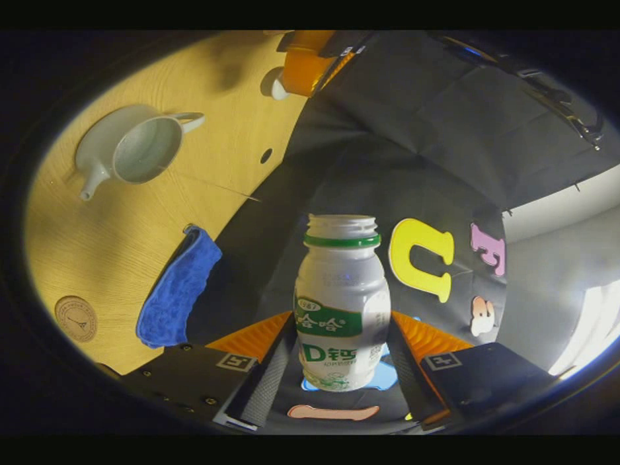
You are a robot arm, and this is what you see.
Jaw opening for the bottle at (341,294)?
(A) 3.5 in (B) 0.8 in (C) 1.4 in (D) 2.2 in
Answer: D
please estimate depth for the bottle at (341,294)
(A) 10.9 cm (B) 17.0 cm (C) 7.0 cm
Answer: A
